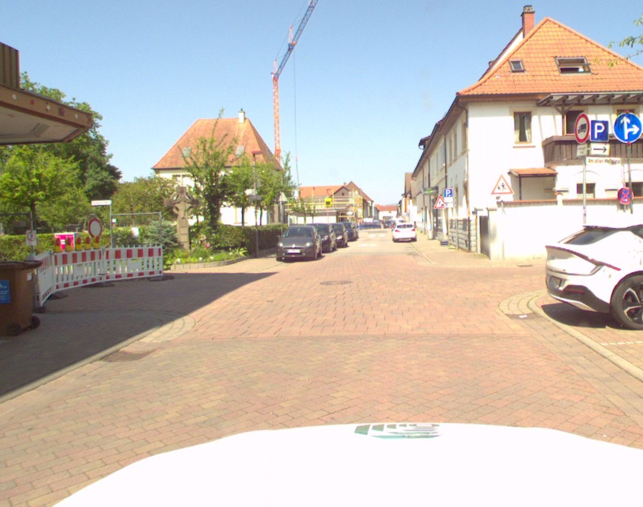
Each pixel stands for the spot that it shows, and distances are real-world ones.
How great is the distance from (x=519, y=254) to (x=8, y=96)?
15.4 metres

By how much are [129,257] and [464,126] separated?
51.7 ft

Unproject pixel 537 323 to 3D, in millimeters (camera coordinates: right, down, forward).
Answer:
(3332, 1056, 7697)

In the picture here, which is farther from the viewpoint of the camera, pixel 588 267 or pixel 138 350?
pixel 138 350

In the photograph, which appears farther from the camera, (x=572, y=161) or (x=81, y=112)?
(x=572, y=161)

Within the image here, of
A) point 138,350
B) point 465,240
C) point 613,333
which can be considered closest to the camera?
point 613,333

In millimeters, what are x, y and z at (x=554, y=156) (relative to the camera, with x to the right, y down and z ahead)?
(9574, -3891, 20177)

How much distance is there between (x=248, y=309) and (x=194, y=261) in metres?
10.5

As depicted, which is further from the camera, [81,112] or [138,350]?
[81,112]

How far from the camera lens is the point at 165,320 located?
370 inches

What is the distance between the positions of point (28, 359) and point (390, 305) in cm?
542

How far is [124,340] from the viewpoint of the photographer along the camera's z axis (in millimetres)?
7736

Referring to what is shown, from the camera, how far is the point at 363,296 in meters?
10.8

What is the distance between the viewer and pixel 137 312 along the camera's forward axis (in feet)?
34.9

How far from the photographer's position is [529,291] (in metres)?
10.5

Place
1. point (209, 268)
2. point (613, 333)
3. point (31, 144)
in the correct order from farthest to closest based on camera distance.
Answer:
1. point (209, 268)
2. point (31, 144)
3. point (613, 333)

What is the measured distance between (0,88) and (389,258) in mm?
16508

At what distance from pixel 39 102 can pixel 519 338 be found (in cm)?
720

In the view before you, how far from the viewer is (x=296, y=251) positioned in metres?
21.9

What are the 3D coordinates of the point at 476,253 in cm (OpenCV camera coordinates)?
(642, 0, 2077)

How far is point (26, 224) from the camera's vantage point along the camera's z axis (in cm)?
1113

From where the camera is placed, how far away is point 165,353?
274 inches

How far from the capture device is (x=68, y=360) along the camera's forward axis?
6765 mm
